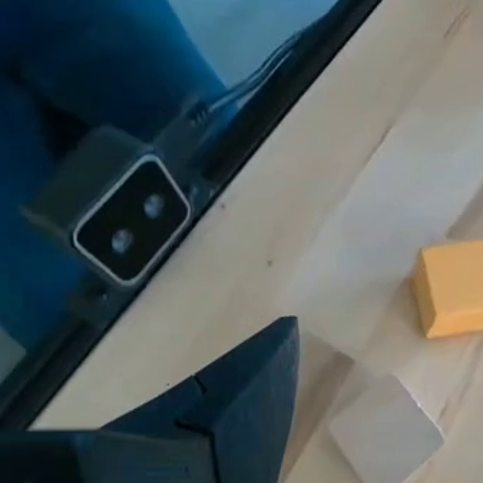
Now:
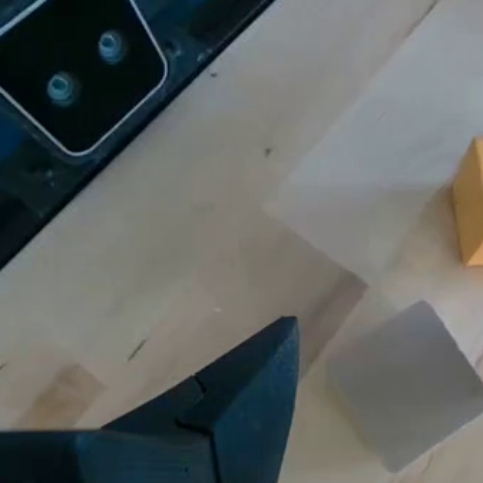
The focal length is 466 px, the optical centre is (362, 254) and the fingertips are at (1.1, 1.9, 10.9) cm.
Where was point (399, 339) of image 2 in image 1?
[378, 404]
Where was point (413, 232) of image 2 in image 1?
[384, 317]
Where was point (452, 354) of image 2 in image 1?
[416, 412]
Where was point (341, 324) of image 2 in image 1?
[337, 393]
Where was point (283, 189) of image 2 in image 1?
[284, 291]
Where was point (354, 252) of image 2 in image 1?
[343, 336]
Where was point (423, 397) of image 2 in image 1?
[397, 444]
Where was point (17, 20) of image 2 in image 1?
[97, 206]
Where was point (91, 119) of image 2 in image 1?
[138, 256]
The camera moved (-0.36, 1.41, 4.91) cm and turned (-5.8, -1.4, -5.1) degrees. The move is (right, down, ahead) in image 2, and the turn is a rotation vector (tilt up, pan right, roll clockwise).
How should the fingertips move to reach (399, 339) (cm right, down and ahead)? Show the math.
In image 1: (378, 404)
Lens distortion: small
Without the rotation = (378, 404) rotated by (5.8, 1.4, 5.1) degrees = (378, 355)
Parallax in x = 378 - 399 = -21 px
Pixels from centre = 378 - 362 = 16 px
Depth = (focal length × move right - pixels from centre × move ahead) / parallax = (466 × (-0.36) - 16 × 4.91) / (-21) = (-167.76 - 78.56) / (-21) = -246.32 / (-21) = 11.7 cm
Right of the camera = (x - centre x) × depth / focal length = (399 - 362) × 11.7 / 466 = 0.9 cm
Down from the camera = (y - centre y) × depth / focal length = (339 - 254) × 11.7 / 466 = 2.1 cm
Offset = (right, down, depth) - fingertips = (0.9, 2.1, 11.7) - (1.1, 1.9, 10.9) = (-0.2, 0.2, 0.8) cm
Would closing now pinch that exact spot? maybe
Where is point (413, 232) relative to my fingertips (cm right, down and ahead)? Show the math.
In image 1: (384, 317)
Lens distortion: small
Without the rotation = (384, 317) rotated by (5.8, 1.4, 5.1) degrees = (392, 272)
Parallax in y = 272 - 232 = 40 px
Pixels from centre = 272 - 254 = 18 px
Depth = (focal length × move down - pixels from centre × move ahead) / parallax = (466 × 1.41 - 18 × 4.91) / 40 = (657.06 - 88.38) / 40 = 568.68 / 40 = 14.2 cm
Right of the camera = (x - centre x) × depth / focal length = (413 - 362) × 14.2 / 466 = 1.6 cm
Down from the camera = (y - centre y) × depth / focal length = (232 - 254) × 14.2 / 466 = -0.7 cm
Offset = (right, down, depth) - fingertips = (1.6, -0.7, 14.2) - (1.1, 1.9, 10.9) = (0.5, -2.6, 3.3) cm
Would closing now pinch that exact spot? no
